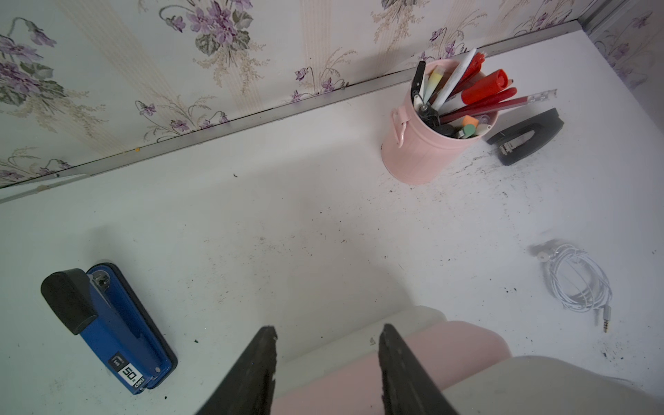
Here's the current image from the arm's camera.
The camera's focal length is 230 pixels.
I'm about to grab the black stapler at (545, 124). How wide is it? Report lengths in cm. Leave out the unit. 4.4
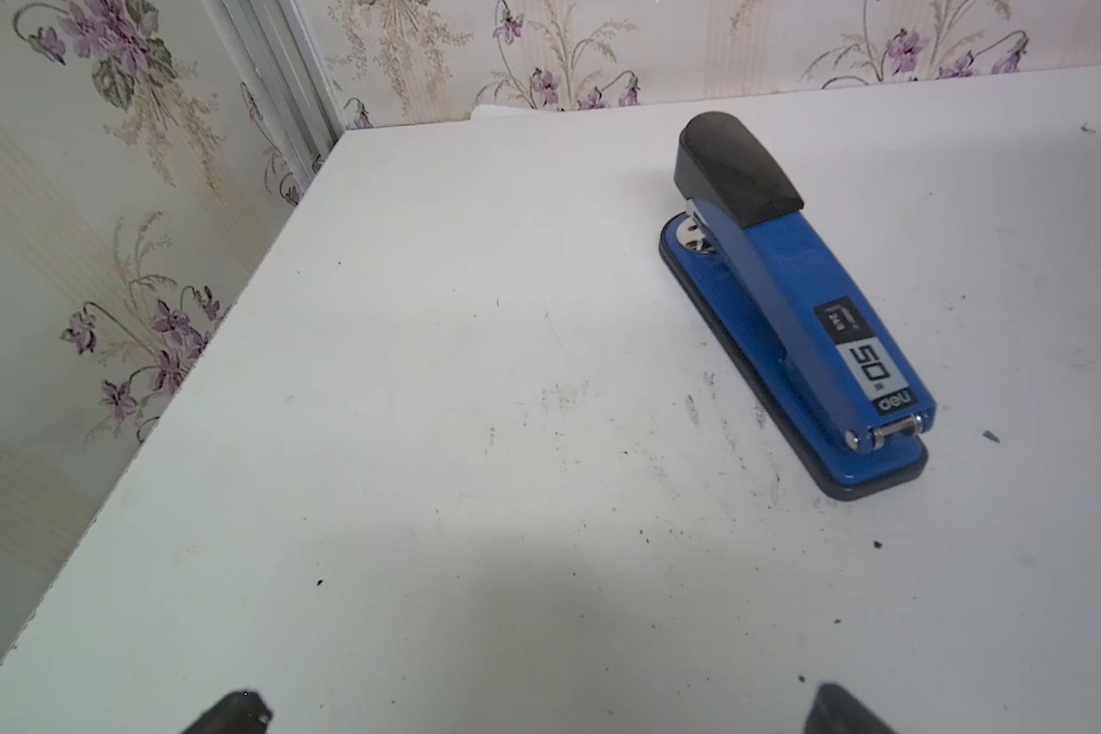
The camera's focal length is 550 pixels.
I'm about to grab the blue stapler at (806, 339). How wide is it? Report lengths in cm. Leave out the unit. 5.3
